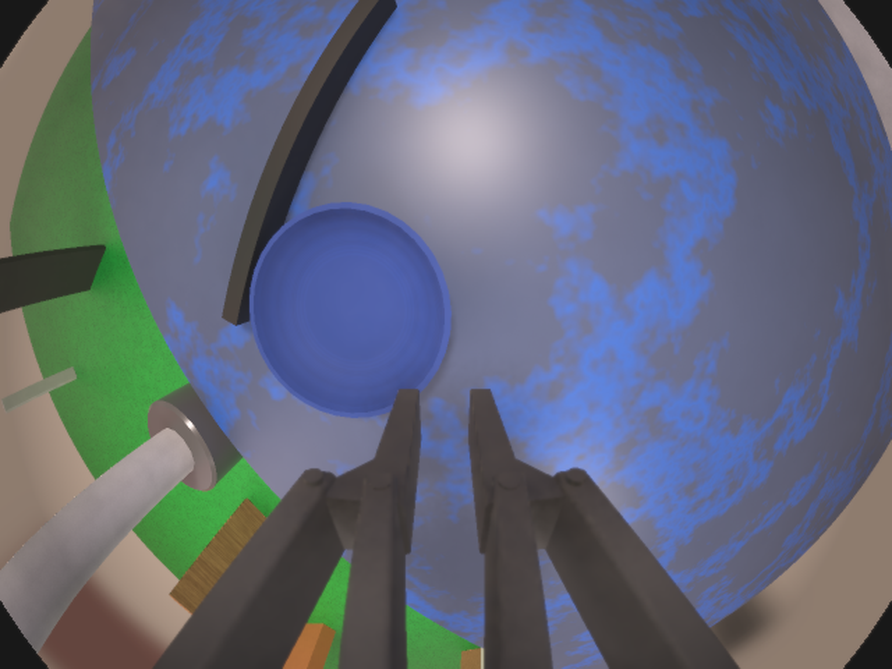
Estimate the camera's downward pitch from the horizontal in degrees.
75
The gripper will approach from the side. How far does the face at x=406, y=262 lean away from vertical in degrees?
53
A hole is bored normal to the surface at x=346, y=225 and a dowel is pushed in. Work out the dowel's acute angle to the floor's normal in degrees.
47
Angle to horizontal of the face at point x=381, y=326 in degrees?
0
